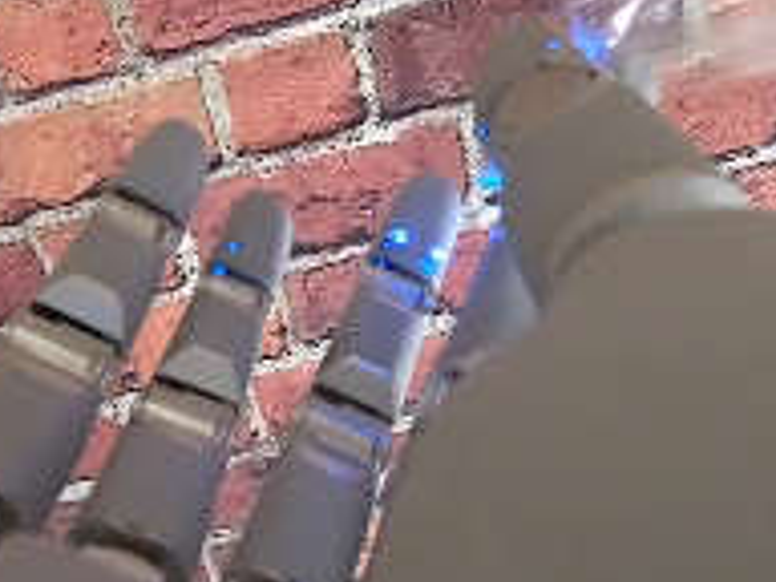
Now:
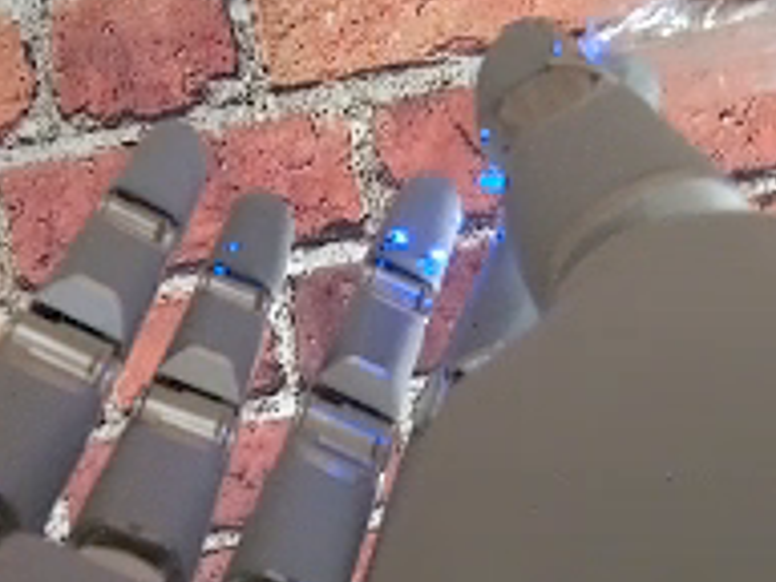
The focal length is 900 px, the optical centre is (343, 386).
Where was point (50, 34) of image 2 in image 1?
out of view
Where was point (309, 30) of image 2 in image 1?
out of view
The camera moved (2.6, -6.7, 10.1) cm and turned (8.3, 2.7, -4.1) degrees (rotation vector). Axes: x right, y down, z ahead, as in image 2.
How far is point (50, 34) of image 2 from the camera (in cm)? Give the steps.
Same point in image 1: out of view, so can't triangulate
Depth by eye ~ 42.8 cm
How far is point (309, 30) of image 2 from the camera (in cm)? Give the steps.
Same point in image 1: out of view, so can't triangulate
Depth by eye ~ 41.8 cm
